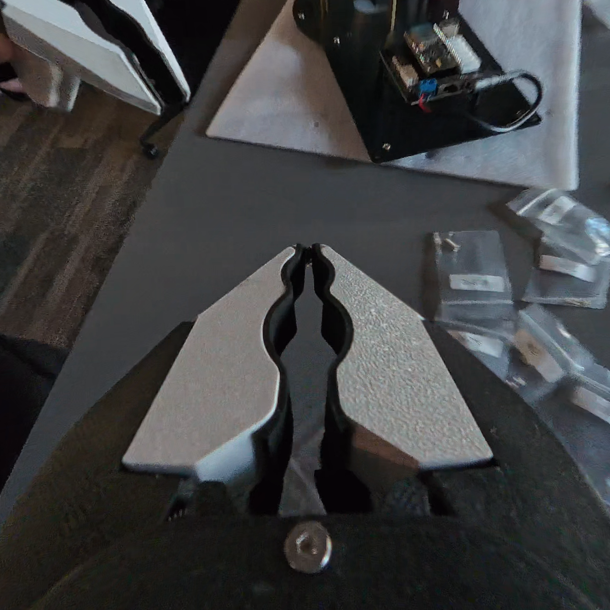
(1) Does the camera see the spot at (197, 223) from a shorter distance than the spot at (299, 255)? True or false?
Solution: False
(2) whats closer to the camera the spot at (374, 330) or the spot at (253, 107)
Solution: The spot at (374, 330) is the nearer one.
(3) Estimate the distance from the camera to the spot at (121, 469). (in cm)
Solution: It's about 6.6cm away.
